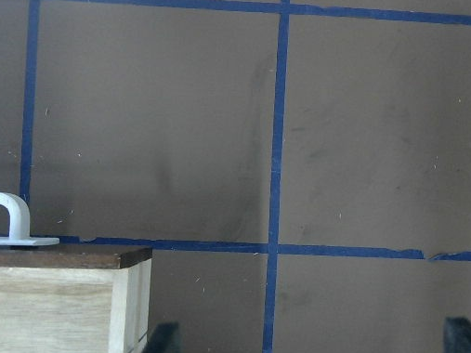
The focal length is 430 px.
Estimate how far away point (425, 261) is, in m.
0.438
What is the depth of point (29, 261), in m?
0.250
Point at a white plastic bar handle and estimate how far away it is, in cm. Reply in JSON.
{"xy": [18, 208], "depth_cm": 28.1}
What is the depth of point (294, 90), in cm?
42.8
